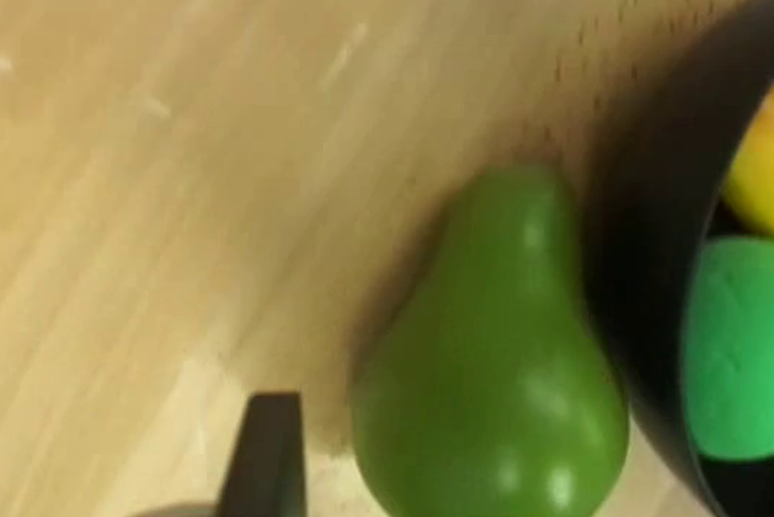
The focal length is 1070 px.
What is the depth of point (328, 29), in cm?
24.1
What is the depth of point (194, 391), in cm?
25.2
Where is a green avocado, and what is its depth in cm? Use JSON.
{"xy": [488, 408], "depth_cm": 24.3}
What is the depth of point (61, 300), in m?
0.233
